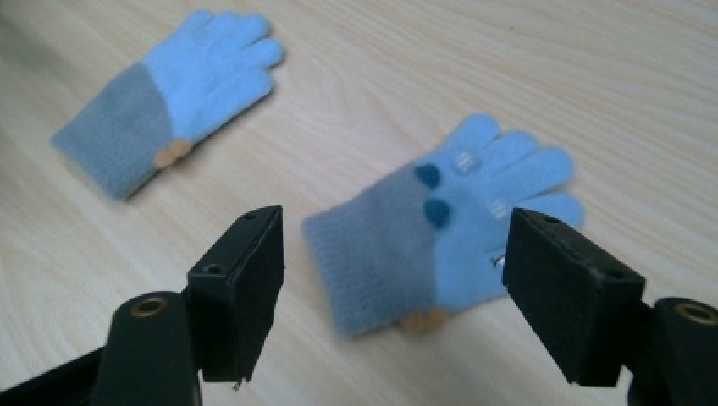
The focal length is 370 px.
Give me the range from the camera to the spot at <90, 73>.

roughly 23.1 centimeters

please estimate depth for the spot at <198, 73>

roughly 21.1 centimeters

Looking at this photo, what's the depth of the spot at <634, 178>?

roughly 18.1 centimeters

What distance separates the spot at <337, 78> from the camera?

roughly 21.7 centimeters

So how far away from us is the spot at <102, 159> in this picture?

roughly 18.5 centimeters

